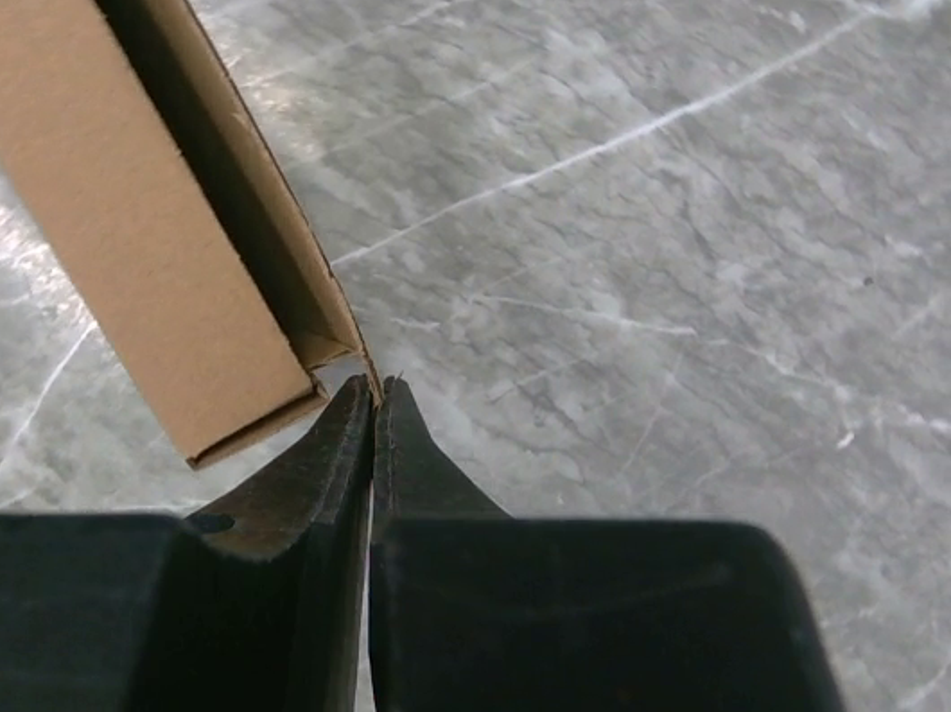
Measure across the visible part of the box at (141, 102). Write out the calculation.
Real span: about 4.7 cm
Edges: (13, 182), (216, 57)
Span in pixels = sqrt((216 - 13)^2 + (182 - 57)^2) = 238 px
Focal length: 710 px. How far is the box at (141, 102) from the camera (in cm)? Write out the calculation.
Distance from the camera = focal length * real span / span in pixels = 710 * 4.7 / 238 = 14.0 cm
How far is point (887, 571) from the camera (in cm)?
30.1
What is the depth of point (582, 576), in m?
0.032
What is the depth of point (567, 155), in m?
0.281
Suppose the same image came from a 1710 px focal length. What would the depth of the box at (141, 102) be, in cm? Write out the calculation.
Distance from the camera = focal length * real span / span in pixels = 1710 * 4.7 / 238 = 33.8 cm
